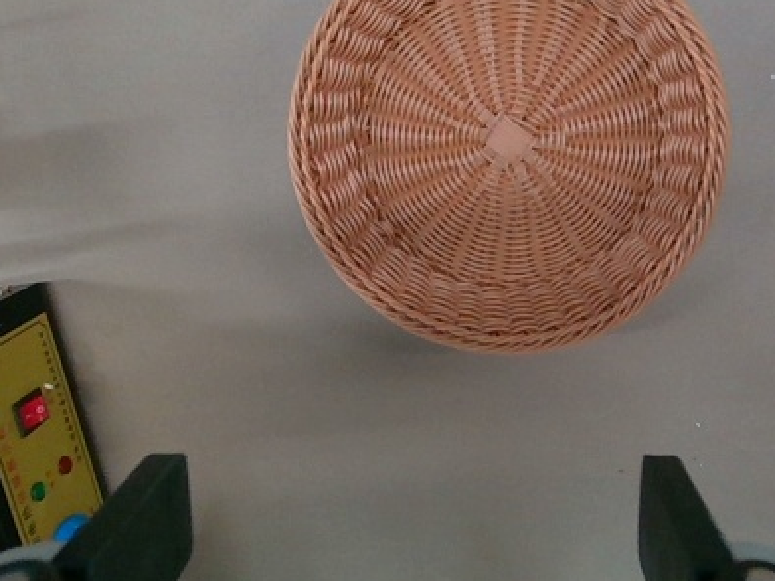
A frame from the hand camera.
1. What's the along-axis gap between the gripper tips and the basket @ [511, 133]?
0.406 meters
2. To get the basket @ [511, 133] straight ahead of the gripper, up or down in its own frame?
Up
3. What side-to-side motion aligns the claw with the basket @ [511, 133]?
Right by 0.038 meters
